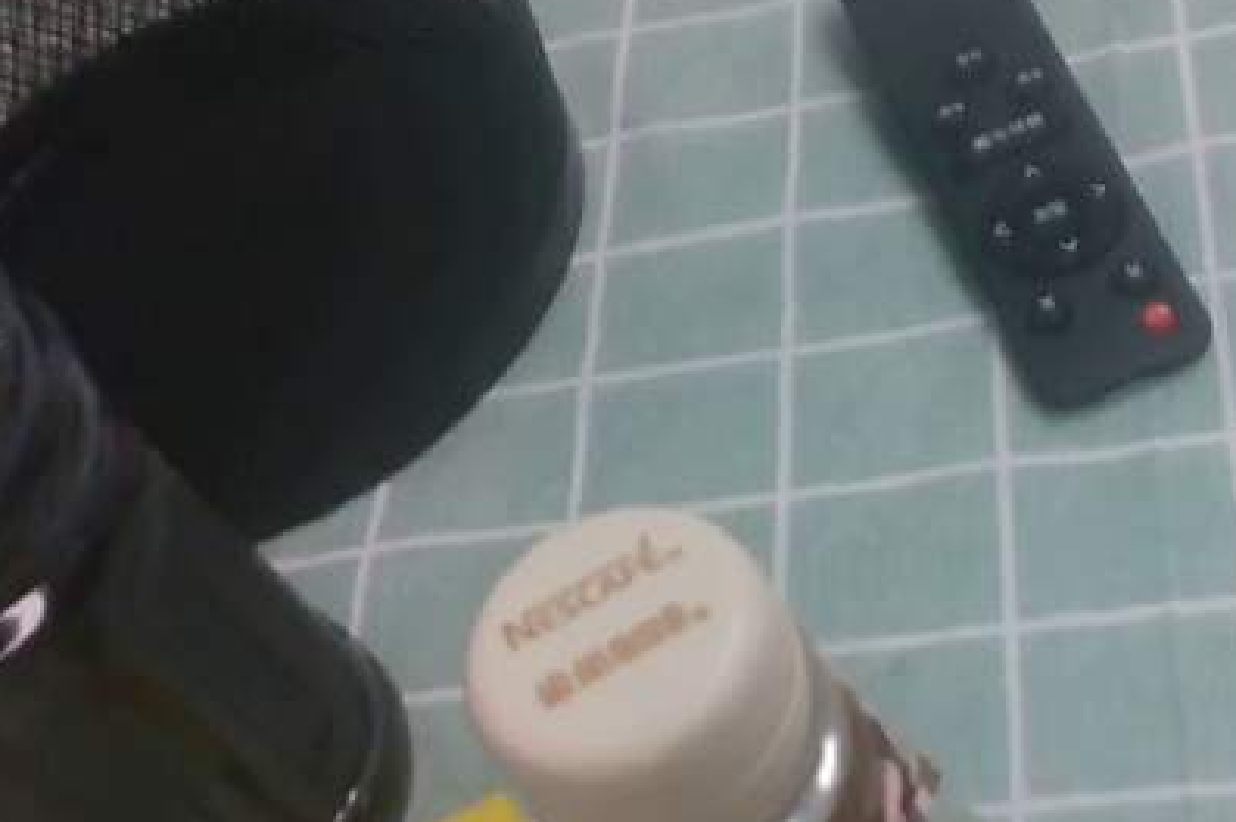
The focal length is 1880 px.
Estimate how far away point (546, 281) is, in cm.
47.0
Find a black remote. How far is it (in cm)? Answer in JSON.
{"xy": [1056, 238], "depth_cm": 42.6}
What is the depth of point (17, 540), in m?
0.286
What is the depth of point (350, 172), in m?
0.417
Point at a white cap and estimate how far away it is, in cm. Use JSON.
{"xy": [636, 655], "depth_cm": 19.0}
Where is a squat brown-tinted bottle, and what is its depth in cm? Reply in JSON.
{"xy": [116, 689], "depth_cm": 31.5}
